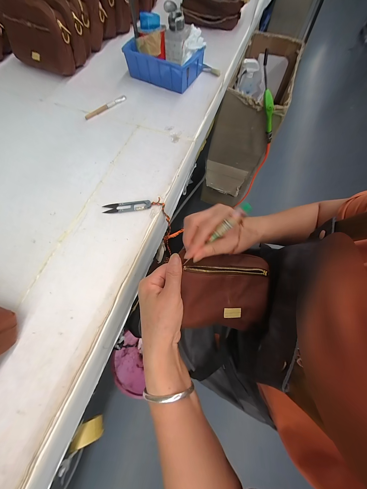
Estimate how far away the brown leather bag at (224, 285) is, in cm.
27.0
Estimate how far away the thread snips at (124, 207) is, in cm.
37.2
